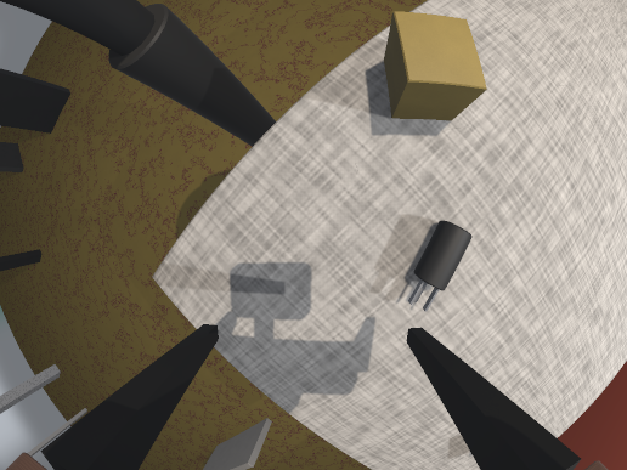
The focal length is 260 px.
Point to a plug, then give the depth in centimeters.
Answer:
(440, 260), 15.6 centimeters

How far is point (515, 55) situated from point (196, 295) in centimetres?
37.3

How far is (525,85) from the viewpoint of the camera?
0.157m

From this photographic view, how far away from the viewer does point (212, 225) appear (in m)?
0.207

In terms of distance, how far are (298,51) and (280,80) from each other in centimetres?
18.1

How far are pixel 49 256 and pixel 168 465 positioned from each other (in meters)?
2.153

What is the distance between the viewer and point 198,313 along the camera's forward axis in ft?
0.711

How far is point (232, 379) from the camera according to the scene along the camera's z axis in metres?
1.254

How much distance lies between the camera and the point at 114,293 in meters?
1.330

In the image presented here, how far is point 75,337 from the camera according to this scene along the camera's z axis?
1476 mm

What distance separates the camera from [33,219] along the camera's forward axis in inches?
57.69

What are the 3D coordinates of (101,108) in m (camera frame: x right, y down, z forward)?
(-1.426, -0.877, 1.241)

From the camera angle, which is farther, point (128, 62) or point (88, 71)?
point (88, 71)

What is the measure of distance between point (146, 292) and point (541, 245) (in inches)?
64.39

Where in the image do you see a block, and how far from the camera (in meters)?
(431, 67), 0.115 meters

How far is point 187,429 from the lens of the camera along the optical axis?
1369 millimetres

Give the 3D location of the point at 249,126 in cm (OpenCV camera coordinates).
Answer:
(-12.6, -21.5, 48.5)

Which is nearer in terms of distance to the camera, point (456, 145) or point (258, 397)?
point (456, 145)

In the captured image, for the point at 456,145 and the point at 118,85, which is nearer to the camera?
the point at 456,145
